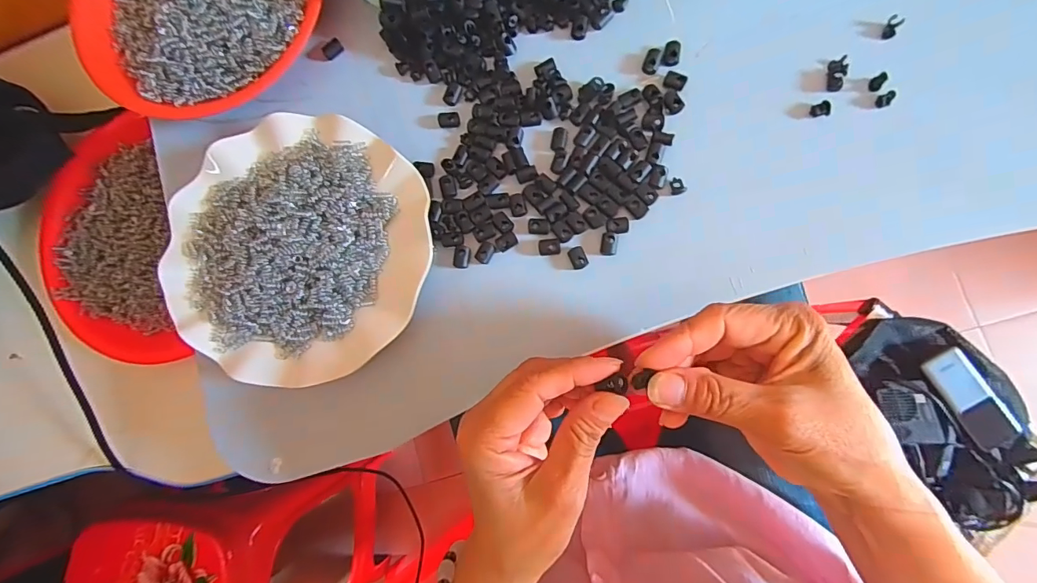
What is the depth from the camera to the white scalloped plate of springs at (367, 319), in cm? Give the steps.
Edge pixels: (294, 113), (294, 389)
Actual size parallel to the image plane ≈ 19.1 cm
Size in pixels = 389 - 113 = 276 px
Focal length ≈ 440 px
Depth = focal length · actual size / size in pixels = 440 · 19.1 / 276 = 30.4 cm
